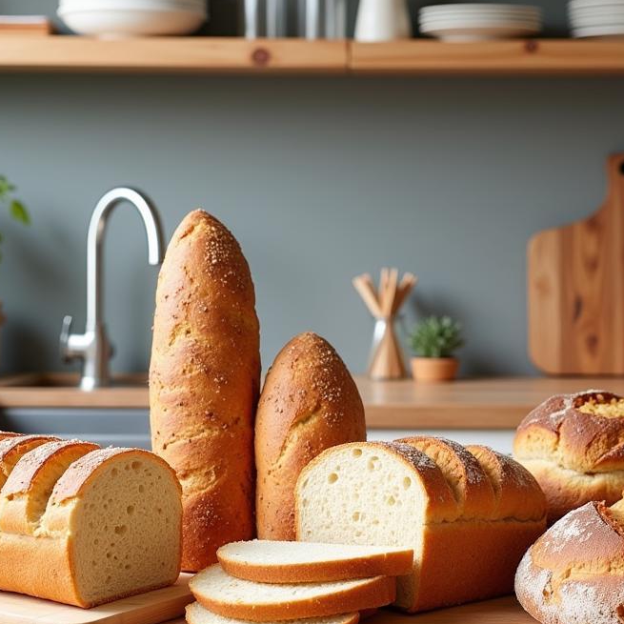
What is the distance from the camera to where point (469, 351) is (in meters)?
3.00

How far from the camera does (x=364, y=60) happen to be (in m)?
2.66

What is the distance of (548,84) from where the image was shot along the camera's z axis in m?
2.98

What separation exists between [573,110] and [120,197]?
110 centimetres

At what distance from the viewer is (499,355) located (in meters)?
3.00

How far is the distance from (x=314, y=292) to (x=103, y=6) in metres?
0.83

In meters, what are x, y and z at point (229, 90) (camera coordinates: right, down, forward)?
(-0.20, -0.53, 3.00)

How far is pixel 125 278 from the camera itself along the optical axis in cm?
303

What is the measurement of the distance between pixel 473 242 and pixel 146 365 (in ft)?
2.76

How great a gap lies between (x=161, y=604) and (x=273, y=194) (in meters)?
2.06

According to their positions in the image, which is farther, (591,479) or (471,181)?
(471,181)

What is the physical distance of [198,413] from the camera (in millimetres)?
1127

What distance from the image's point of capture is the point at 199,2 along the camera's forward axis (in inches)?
109

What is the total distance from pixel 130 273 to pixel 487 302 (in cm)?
86

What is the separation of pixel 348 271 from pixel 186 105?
21.9 inches

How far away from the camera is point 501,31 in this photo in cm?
269

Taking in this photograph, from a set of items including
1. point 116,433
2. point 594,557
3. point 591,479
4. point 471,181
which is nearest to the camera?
point 594,557

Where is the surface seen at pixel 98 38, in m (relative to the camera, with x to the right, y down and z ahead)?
(-0.47, -0.60, 2.74)

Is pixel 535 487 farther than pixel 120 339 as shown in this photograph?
No

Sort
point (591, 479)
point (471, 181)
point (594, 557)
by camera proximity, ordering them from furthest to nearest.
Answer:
point (471, 181)
point (591, 479)
point (594, 557)

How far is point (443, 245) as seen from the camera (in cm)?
301

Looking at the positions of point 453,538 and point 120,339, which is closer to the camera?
point 453,538

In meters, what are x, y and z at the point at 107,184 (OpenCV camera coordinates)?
(-0.49, -0.31, 3.03)
